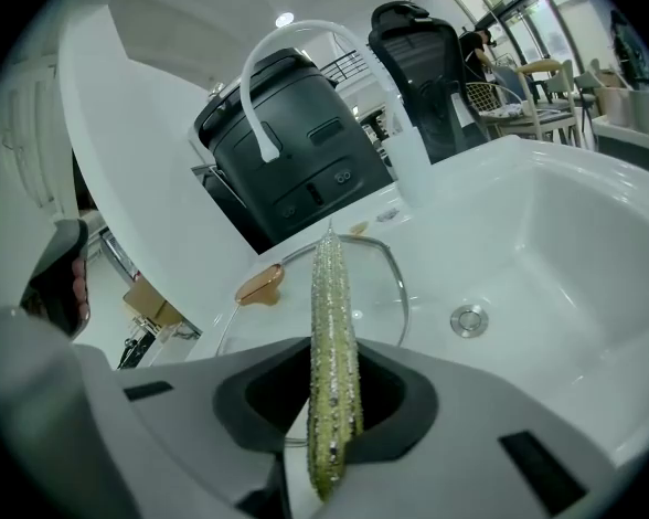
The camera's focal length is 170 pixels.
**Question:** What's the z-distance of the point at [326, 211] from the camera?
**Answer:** About 23.5in.

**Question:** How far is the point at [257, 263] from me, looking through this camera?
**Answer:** About 18.2in.

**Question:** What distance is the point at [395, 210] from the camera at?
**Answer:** About 10.6in.

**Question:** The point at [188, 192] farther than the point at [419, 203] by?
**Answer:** About 5.9in.

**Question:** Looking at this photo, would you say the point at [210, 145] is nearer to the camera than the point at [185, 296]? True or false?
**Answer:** False.

